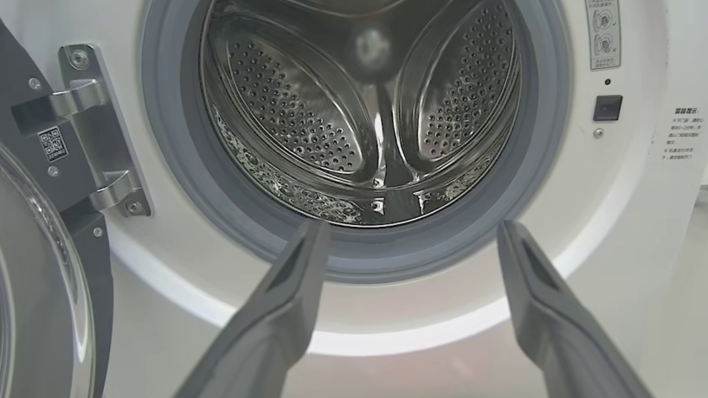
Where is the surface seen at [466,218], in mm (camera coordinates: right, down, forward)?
(98, 17, 356)

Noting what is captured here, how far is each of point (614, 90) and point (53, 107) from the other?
1.242ft

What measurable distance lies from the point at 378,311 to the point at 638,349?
0.277 meters

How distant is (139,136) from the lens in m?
0.345

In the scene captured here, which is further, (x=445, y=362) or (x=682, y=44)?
(x=445, y=362)

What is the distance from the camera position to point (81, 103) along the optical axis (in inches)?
12.27

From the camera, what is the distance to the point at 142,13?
305 mm

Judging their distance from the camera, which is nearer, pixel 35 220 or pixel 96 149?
pixel 35 220

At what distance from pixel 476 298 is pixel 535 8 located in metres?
0.241

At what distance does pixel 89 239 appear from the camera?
0.321 meters

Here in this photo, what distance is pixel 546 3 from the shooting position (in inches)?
10.27

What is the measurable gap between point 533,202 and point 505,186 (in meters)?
0.027

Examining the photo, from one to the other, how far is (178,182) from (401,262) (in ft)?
0.629

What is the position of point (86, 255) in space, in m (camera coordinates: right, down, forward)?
(-0.180, 0.038, 0.314)

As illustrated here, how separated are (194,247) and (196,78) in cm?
14.0

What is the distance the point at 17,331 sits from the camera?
246 millimetres

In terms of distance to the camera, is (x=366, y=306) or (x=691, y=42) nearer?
(x=691, y=42)

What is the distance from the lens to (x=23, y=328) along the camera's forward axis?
0.804 ft

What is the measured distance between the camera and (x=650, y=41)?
0.253 meters

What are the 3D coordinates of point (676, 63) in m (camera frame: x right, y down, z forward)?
(0.219, -0.093, 0.253)

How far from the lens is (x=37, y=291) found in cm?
23.7
